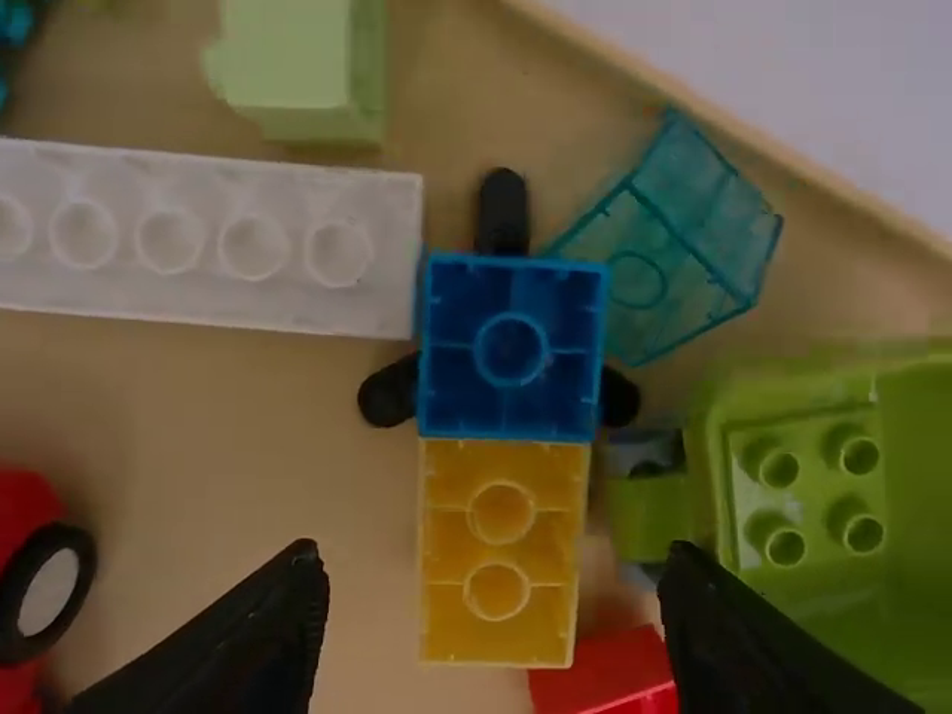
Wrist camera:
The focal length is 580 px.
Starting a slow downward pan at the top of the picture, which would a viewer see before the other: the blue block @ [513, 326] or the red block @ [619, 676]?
The blue block
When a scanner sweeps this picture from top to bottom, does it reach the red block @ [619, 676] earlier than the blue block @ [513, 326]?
No
